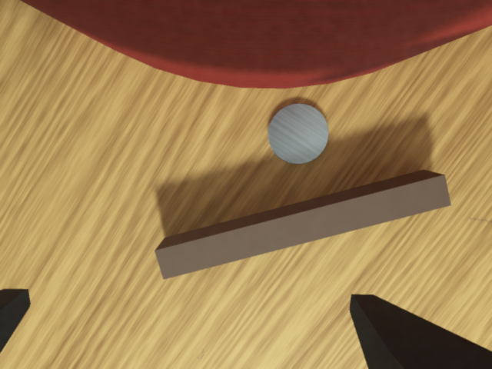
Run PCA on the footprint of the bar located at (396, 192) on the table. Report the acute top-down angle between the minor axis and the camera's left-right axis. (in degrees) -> 71°.
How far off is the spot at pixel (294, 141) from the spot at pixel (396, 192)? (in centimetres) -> 4.0 centimetres.
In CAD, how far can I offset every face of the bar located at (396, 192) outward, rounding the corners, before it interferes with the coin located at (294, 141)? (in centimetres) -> 1.4 centimetres.
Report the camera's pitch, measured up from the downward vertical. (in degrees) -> 8°.
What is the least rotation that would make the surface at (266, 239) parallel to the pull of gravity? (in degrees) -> 90°.
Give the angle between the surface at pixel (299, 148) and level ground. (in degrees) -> 0°.
